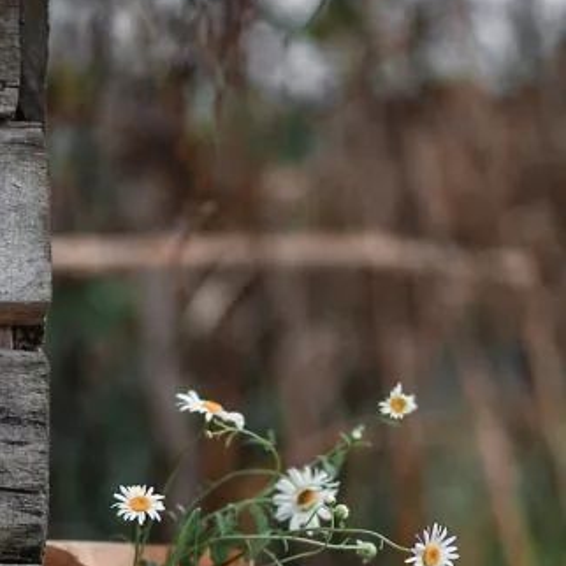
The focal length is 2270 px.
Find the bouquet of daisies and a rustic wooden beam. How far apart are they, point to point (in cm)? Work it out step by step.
Bouquet of daisies: at (275, 528), depth: about 174.3 cm
Rustic wooden beam: at (292, 255), depth: about 338.9 cm
Offset in the image plane: about 43.6 cm
Depth offset = 338.9 - 174.3 = 164.6 cm
Total distance = sqrt(offset in the image plane^2 + depth offset^2) = sqrt(43.6^2 + 164.6^2) = 170.3 cm
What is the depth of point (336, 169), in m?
3.611
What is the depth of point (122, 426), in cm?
356.8
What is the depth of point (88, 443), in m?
3.494
